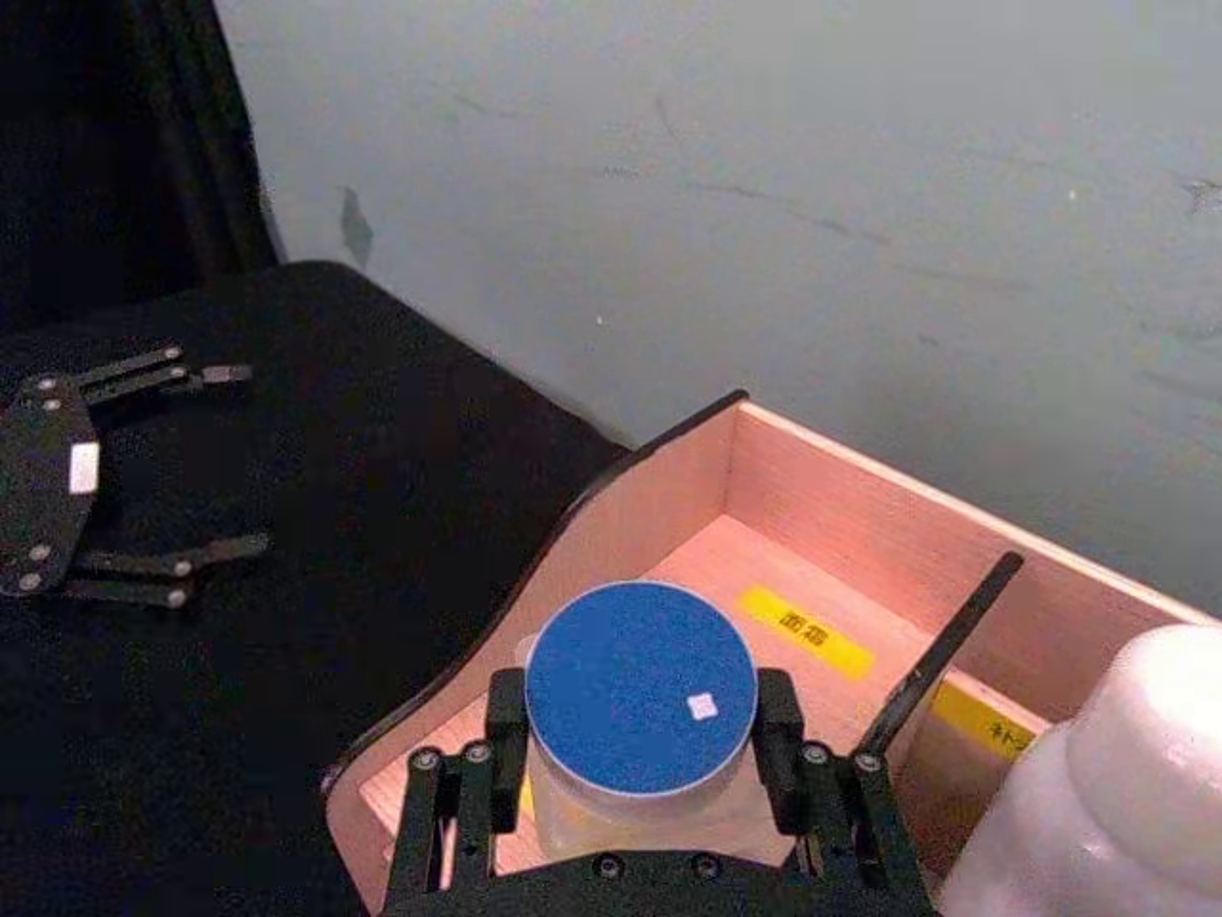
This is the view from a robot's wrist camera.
### Width across the round blue lid, please. Answer in inches. Return JSON.
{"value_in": 1.8}

### How far from the camera would you say the round blue lid is in inches? Return JSON.
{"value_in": 5.8}

